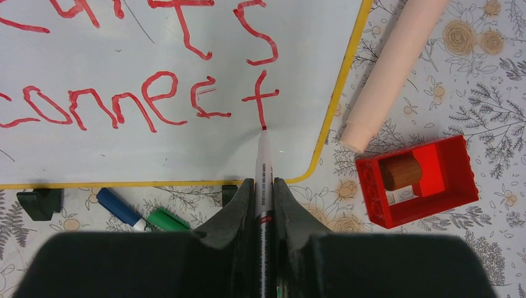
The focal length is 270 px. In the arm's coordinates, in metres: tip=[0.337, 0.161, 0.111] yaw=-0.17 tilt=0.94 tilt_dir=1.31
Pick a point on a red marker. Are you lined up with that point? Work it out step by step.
Red marker: at (263, 158)
Where the gripper would land, going straight down: (264, 185)
Error right in the picture ≈ 0.000 m
Error up in the picture ≈ 0.014 m
Picture right, in the arm's axes = (cos(yaw), sin(yaw)) = (cos(-0.17), sin(-0.17)) = (0.986, -0.169)
Picture up, in the arm's axes = (-sin(yaw), cos(yaw)) = (0.169, 0.986)
Move = error right * picture right + error up * picture up = 0.000 * (0.986, -0.169) + 0.014 * (0.169, 0.986) = (0.002, 0.014) m
Target = tip + move = (0.337, 0.161) + (0.002, 0.014) = (0.339, 0.175) m
Distance to move = sqrt(0.002^2 + 0.014^2) = 0.014 m
Lined up (within 0.02 m)? 0.014 < 0.02, so yes
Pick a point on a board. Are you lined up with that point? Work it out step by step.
Board: at (124, 152)
Where the gripper would land, going straight down: (264, 185)
Error right in the picture ≈ -0.096 m
Error up in the picture ≈ 0.021 m
Picture right, in the arm's axes = (cos(yaw), sin(yaw)) = (cos(-0.17), sin(-0.17)) = (0.986, -0.169)
Picture up, in the arm's axes = (-sin(yaw), cos(yaw)) = (0.169, 0.986)
Move = error right * picture right + error up * picture up = -0.096 * (0.986, -0.169) + 0.021 * (0.169, 0.986) = (-0.091, 0.037) m
Target = tip + move = (0.337, 0.161) + (-0.091, 0.037) = (0.246, 0.198) m
Distance to move = sqrt((-0.091)^2 + 0.037^2) = 0.098 m
Lined up (within 0.02 m)? 0.098 >= 0.02, so no
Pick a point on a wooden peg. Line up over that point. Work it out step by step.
Wooden peg: at (401, 172)
Where the gripper would land, going straight down: (264, 185)
Error right in the picture ≈ 0.134 m
Error up in the picture ≈ 0.005 m
Picture right, in the arm's axes = (cos(yaw), sin(yaw)) = (cos(-0.17), sin(-0.17)) = (0.986, -0.169)
Picture up, in the arm's axes = (-sin(yaw), cos(yaw)) = (0.169, 0.986)
Move = error right * picture right + error up * picture up = 0.134 * (0.986, -0.169) + 0.005 * (0.169, 0.986) = (0.133, -0.018) m
Target = tip + move = (0.337, 0.161) + (0.133, -0.018) = (0.470, 0.143) m
Distance to move = sqrt(0.133^2 + (-0.018)^2) = 0.134 m
Lined up before the move (within 0.02 m)? 0.134 >= 0.02, so no
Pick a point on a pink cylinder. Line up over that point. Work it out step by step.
Pink cylinder: at (391, 69)
Where the gripper would land, going straight down: (264, 185)
Error right in the picture ≈ 0.129 m
Error up in the picture ≈ 0.101 m
Picture right, in the arm's axes = (cos(yaw), sin(yaw)) = (cos(-0.17), sin(-0.17)) = (0.986, -0.169)
Picture up, in the arm's axes = (-sin(yaw), cos(yaw)) = (0.169, 0.986)
Move = error right * picture right + error up * picture up = 0.129 * (0.986, -0.169) + 0.101 * (0.169, 0.986) = (0.144, 0.078) m
Target = tip + move = (0.337, 0.161) + (0.144, 0.078) = (0.481, 0.239) m
Distance to move = sqrt(0.144^2 + 0.078^2) = 0.164 m
Lined up before the move (within 0.02 m)? 0.164 >= 0.02, so no
